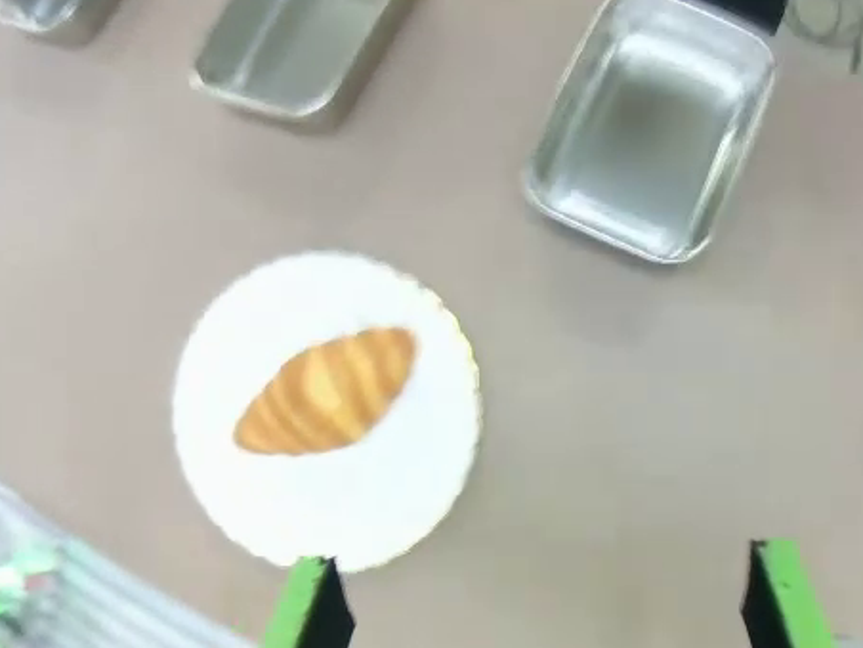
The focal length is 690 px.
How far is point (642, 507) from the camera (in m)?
0.464
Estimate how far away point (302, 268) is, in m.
0.458
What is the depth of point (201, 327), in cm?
46.0
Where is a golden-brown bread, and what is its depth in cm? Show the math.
Pixel: (331, 392)
Edge pixels: (311, 349), (343, 447)
Span in pixels = sqrt((343 - 311)^2 + (447 - 349)^2) = 103 px
Actual span: about 6.7 cm
Depth = focal length * actual span / span in pixels = 690 * 6.7 / 103 = 44.9 cm
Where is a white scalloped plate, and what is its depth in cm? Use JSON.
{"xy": [357, 503], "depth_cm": 46.2}
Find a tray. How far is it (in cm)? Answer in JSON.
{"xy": [306, 25], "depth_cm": 46.4}
